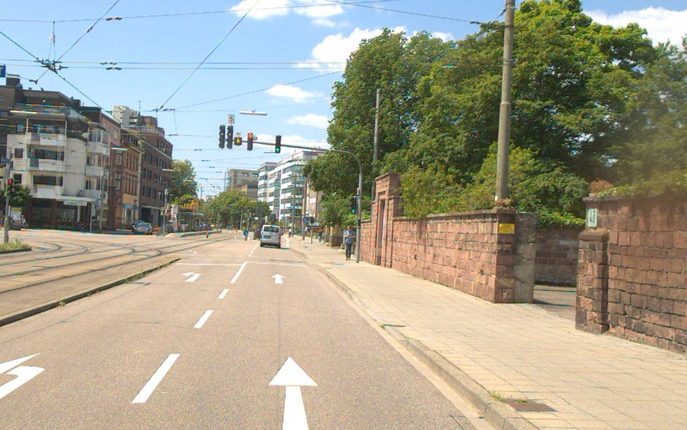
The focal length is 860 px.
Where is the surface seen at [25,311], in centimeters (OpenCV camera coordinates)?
(-543, 157, 1441)

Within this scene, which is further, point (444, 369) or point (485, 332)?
point (485, 332)

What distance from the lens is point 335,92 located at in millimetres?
56897

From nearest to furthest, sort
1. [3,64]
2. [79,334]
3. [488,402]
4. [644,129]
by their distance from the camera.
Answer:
[488,402] < [79,334] < [3,64] < [644,129]

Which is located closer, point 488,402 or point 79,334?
point 488,402

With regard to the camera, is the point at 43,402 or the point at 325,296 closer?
the point at 43,402

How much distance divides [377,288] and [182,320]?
8094 millimetres

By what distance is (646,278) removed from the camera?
1235 cm

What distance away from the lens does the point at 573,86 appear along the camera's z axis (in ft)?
142

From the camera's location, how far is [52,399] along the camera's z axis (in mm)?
7455

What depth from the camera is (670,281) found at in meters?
11.6

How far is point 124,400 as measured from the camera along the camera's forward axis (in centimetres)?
751

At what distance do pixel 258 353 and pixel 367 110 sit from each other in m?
46.4

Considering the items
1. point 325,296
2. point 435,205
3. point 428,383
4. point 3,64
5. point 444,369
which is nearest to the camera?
point 428,383

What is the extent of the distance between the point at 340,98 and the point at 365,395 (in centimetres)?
4904

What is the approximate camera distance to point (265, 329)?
13276mm

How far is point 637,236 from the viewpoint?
12.7 m

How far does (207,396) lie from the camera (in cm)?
785

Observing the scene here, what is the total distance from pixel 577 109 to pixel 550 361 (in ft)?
108

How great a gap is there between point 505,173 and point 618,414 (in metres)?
17.4

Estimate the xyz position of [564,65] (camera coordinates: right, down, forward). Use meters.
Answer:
(10.80, -6.94, 42.84)

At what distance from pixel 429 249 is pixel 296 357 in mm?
16913

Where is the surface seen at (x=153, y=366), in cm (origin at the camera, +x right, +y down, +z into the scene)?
(-209, 159, 937)
